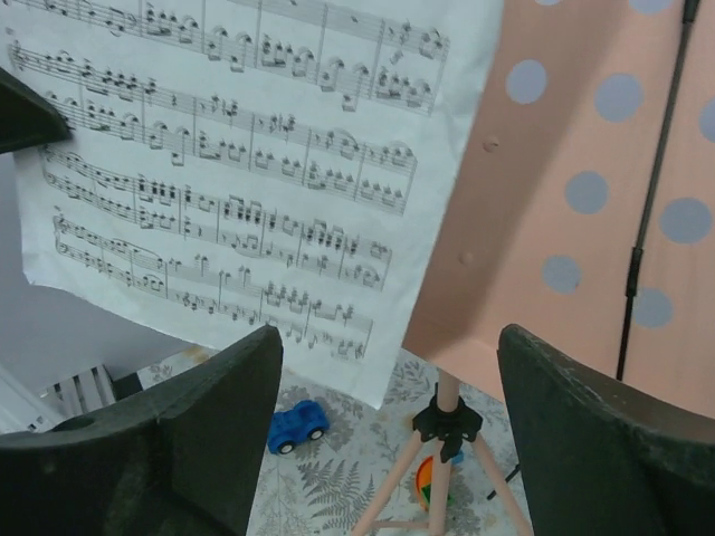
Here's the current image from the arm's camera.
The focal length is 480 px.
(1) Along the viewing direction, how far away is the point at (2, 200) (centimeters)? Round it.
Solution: 68cm
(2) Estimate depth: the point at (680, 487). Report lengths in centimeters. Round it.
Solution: 5cm
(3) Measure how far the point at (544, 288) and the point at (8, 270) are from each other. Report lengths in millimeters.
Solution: 776mm
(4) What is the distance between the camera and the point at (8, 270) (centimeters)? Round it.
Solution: 73cm
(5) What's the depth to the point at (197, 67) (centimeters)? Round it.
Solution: 19cm
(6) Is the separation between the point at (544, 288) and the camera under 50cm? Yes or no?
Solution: Yes
